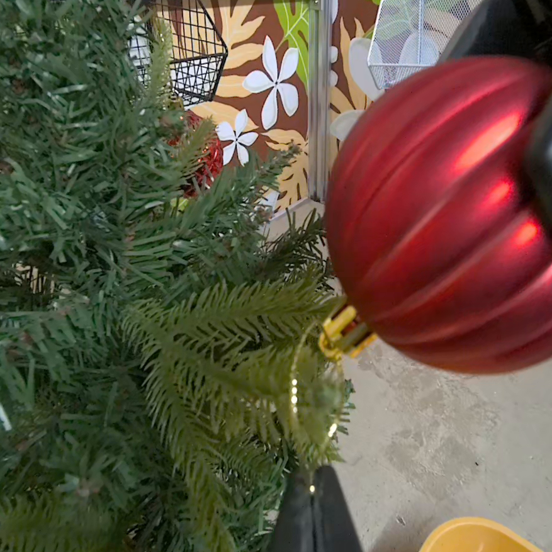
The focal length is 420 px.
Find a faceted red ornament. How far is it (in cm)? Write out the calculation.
Location: (462, 281)
Opposite edges: (406, 80), (527, 366)
Span in pixels = sqrt((527 - 406)^2 + (366 - 80)^2) = 311 px
Physical span ≈ 5.1 cm
Depth = focal length * physical span / span in pixels = 420 * 5.1 / 311 = 6.9 cm
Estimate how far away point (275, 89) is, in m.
0.776
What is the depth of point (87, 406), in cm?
15.4
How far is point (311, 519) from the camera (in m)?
0.076
